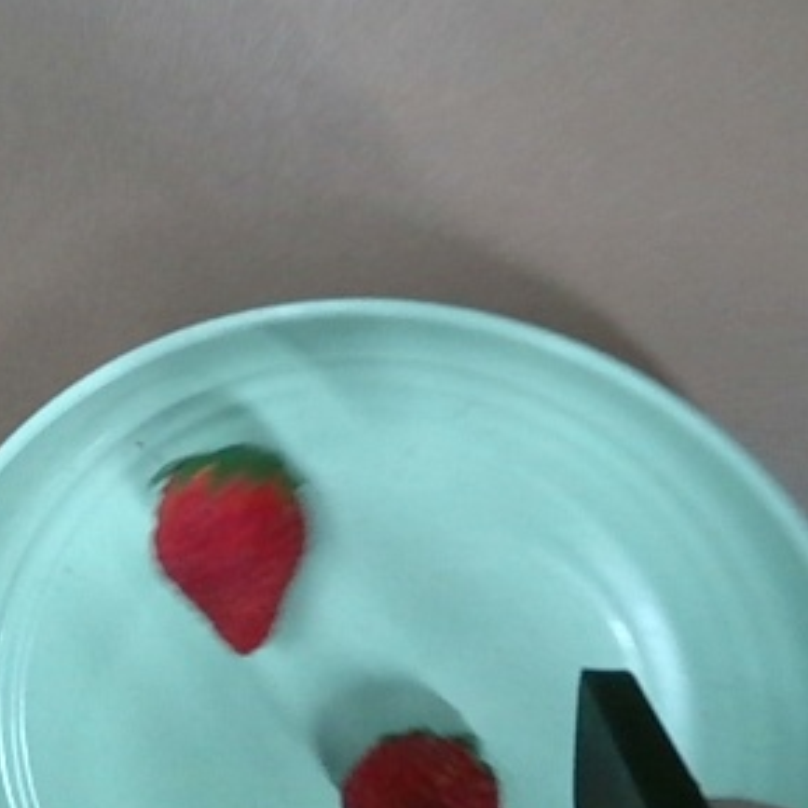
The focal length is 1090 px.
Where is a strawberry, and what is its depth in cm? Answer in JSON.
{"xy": [227, 543], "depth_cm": 21.7}
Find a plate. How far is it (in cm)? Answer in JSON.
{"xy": [532, 518], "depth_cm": 22.0}
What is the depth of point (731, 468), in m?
0.20
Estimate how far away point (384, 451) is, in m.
0.22
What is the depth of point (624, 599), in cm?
22.1
